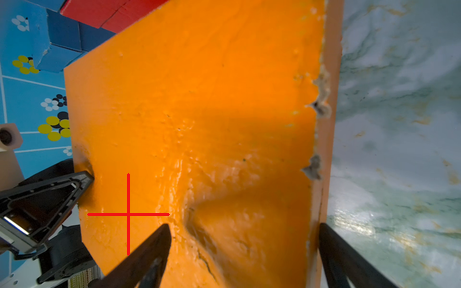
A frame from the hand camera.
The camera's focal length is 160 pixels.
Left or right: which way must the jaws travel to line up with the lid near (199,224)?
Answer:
Left.
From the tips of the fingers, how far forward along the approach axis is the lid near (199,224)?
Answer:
Around 0.5 cm.
